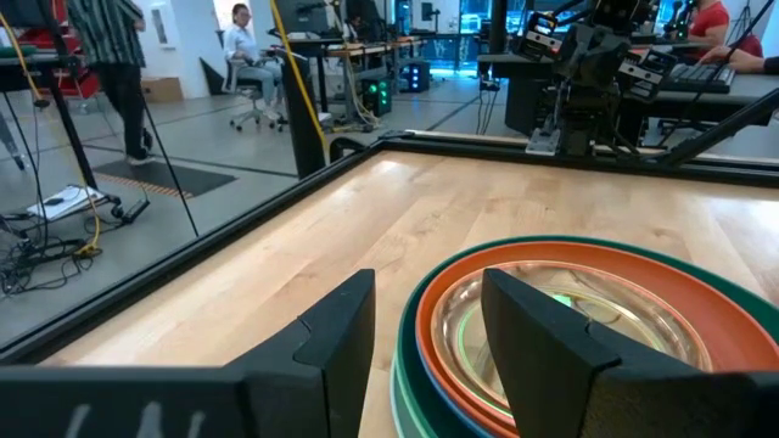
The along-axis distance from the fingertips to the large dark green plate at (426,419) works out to 2.4 inches.
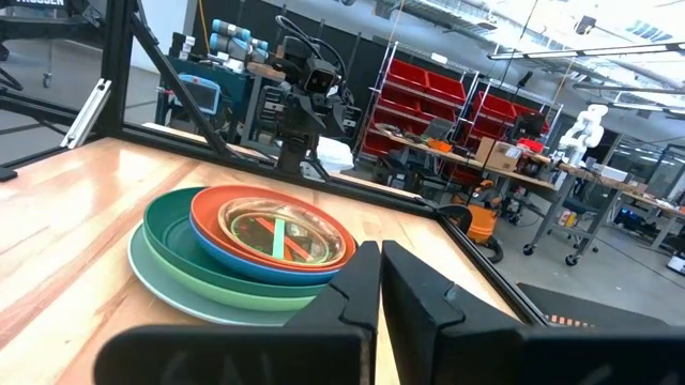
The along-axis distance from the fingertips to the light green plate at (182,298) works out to 6.2 inches.
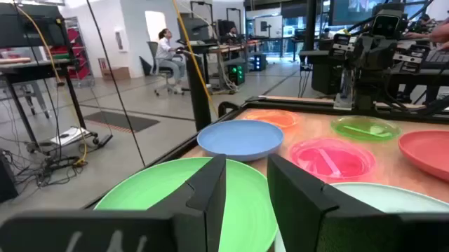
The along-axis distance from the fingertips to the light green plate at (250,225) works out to 6.1 inches.
